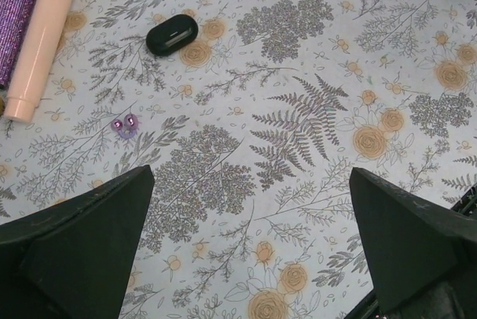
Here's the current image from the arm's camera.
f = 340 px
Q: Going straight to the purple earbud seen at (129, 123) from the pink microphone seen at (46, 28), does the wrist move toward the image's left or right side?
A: right
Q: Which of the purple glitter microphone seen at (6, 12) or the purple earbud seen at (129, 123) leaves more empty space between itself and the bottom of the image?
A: the purple glitter microphone
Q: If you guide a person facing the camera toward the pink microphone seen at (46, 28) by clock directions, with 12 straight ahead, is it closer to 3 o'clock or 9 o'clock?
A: 3 o'clock
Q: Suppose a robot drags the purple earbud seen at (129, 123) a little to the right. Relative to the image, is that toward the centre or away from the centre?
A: toward the centre
